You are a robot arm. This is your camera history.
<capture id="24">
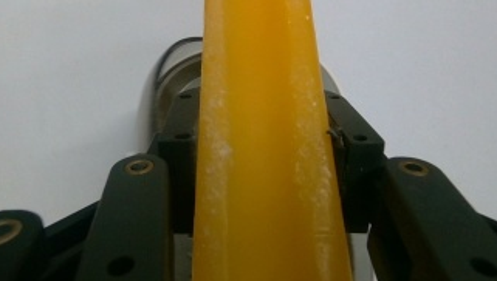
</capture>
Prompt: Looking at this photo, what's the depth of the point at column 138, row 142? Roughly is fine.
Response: From the viewpoint of this photo, the point at column 138, row 142 is 0.18 m away.

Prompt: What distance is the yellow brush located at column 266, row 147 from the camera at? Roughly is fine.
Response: From the lens, the yellow brush located at column 266, row 147 is about 0.08 m away.

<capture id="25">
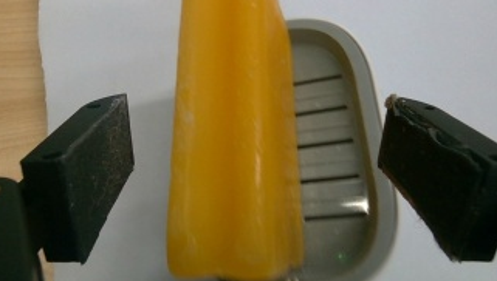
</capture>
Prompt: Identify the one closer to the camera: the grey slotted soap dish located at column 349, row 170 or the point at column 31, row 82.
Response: Between the point at column 31, row 82 and the grey slotted soap dish located at column 349, row 170, the nearer to the camera turns out to be the grey slotted soap dish located at column 349, row 170.

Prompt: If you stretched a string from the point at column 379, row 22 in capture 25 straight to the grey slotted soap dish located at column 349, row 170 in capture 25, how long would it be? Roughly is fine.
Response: Taking depth into account, the point at column 379, row 22 in capture 25 and the grey slotted soap dish located at column 349, row 170 in capture 25 are 0.14 m apart.

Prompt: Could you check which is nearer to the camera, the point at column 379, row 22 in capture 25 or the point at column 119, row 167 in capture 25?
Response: Of the point at column 379, row 22 in capture 25 and the point at column 119, row 167 in capture 25, the camera is closer to the point at column 119, row 167 in capture 25.

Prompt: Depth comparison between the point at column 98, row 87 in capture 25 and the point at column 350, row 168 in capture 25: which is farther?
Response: Of the point at column 98, row 87 in capture 25 and the point at column 350, row 168 in capture 25, the one sitting further away is the point at column 98, row 87 in capture 25.

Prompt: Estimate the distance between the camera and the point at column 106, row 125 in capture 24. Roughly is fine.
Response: The distance from the camera to the point at column 106, row 125 in capture 24 is 0.17 m.

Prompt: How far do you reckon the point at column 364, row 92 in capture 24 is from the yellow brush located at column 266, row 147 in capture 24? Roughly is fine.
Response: Between the point at column 364, row 92 in capture 24 and the yellow brush located at column 266, row 147 in capture 24, the distance is 0.15 m.

